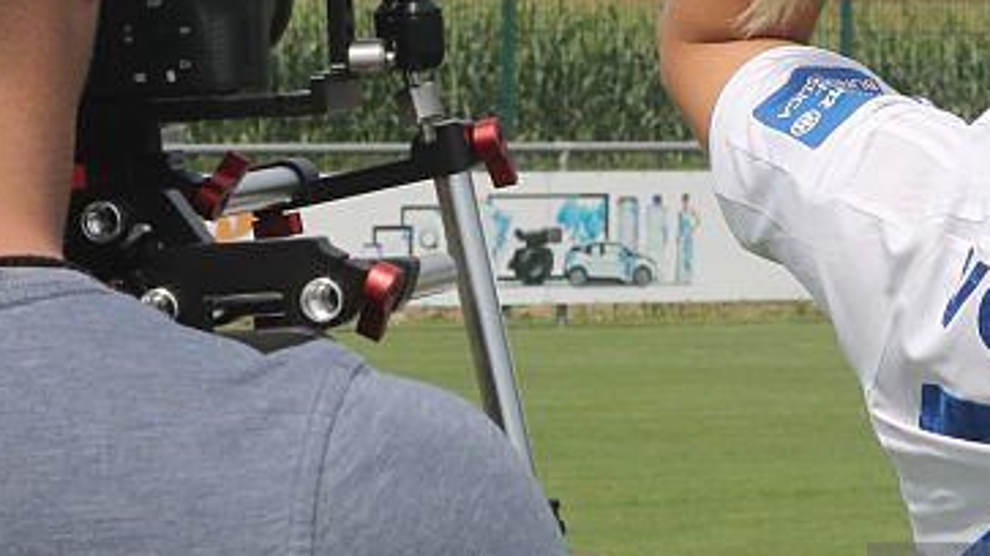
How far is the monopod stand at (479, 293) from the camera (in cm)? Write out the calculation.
Edges: (431, 73), (524, 458)
Real span ≈ 36.9 cm
Span in pixels = sqrt((524 - 431)^2 + (458 - 73)^2) = 396 px
Focal length ≈ 3180 px
Depth = focal length * real span / span in pixels = 3180 * 36.9 / 396 = 296.3 cm
